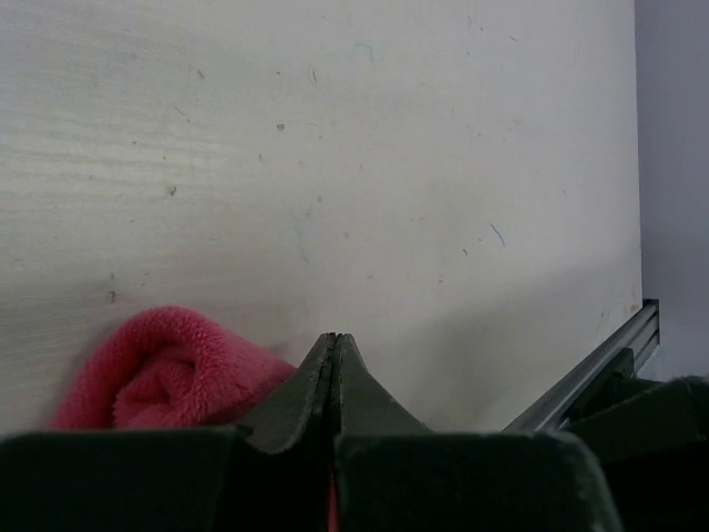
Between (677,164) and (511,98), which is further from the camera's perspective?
(677,164)

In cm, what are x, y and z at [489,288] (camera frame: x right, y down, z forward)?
(8.3, 1.2, 28.1)

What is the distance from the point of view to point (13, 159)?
0.344 ft

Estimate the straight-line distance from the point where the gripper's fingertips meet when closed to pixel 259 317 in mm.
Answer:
30

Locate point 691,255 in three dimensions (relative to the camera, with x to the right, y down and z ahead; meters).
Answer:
(0.482, -0.021, 0.624)

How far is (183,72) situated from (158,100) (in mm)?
13

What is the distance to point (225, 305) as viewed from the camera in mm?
146

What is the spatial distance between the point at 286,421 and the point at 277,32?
0.472 ft

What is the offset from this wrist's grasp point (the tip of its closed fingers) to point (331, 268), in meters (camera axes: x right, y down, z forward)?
(-0.004, -0.025, 0.033)

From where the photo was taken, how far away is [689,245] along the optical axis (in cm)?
62.2

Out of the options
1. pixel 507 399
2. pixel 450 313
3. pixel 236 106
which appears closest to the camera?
pixel 236 106

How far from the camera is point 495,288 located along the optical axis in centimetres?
28.7

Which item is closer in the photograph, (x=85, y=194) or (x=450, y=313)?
(x=85, y=194)

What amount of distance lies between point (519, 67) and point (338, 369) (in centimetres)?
29.5

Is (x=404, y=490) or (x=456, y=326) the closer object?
(x=404, y=490)

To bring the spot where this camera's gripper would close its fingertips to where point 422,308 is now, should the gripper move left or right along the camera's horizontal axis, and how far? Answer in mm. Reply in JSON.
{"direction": "right", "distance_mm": 40}

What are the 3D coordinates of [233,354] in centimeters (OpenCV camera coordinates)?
(-2.9, 1.9, 9.7)

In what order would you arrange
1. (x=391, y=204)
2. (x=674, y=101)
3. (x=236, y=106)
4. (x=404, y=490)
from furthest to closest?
1. (x=674, y=101)
2. (x=391, y=204)
3. (x=236, y=106)
4. (x=404, y=490)

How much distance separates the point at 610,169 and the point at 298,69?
17.70 inches

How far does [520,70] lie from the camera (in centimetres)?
31.5

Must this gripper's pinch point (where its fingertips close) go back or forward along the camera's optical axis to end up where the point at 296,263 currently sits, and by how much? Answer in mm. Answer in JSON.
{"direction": "forward", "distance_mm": 19}

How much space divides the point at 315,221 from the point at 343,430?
113 mm

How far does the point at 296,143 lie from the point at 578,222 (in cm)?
33.7

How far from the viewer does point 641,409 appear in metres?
0.142

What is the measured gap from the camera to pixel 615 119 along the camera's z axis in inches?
19.93

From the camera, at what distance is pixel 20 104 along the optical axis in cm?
10.6

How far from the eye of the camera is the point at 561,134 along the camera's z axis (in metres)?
0.375
